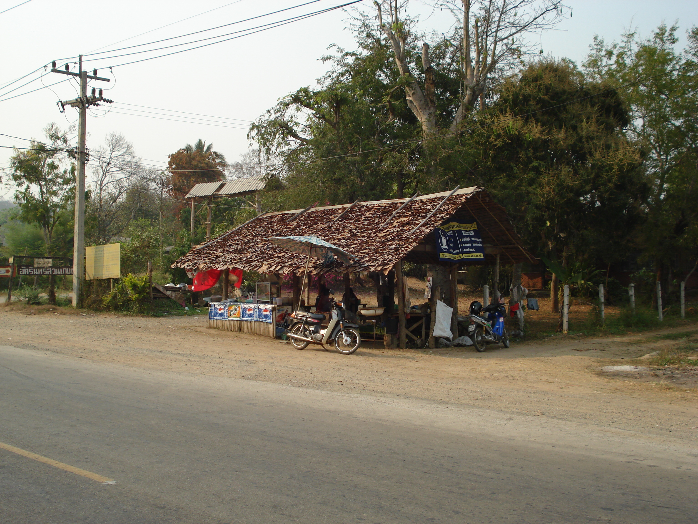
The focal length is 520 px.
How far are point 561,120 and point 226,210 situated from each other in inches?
1339

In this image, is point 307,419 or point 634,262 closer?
point 307,419

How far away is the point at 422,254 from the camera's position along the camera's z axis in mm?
17453

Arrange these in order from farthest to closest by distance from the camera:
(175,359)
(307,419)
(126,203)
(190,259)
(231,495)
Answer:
1. (126,203)
2. (190,259)
3. (175,359)
4. (307,419)
5. (231,495)

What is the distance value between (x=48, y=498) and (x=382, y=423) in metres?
3.59

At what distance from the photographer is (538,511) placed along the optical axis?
397 cm

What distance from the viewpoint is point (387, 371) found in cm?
1072

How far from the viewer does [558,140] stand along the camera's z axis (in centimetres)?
1959

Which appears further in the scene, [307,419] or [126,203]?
[126,203]

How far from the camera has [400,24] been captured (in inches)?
1069

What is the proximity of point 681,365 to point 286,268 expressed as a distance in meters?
9.55

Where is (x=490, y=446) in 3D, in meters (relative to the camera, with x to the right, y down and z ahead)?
(1.50, 1.95, 5.53)

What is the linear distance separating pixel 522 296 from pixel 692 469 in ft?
42.5

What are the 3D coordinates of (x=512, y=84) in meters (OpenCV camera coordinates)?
(6.67, -7.22, 21.20)

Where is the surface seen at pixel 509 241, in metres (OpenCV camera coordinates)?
(5.14, -0.65, 16.75)

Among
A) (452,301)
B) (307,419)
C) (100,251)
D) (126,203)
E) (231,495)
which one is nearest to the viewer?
(231,495)

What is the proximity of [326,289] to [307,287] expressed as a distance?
5.97ft

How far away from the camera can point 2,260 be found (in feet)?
120

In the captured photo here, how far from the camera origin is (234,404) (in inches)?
280

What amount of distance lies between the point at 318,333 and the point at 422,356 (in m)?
2.75

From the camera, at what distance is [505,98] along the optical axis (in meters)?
21.1

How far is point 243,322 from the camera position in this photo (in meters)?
17.0
